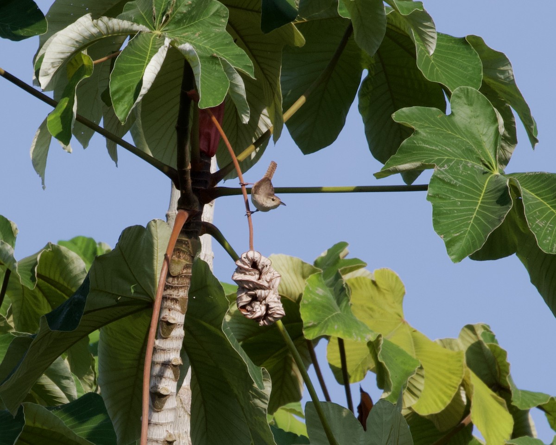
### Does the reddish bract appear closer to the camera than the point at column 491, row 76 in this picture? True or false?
True

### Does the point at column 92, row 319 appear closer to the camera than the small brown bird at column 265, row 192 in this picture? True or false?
False

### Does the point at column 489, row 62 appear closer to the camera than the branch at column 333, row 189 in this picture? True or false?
False

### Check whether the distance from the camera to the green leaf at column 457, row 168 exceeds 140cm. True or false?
True

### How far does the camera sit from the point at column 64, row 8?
About 232cm

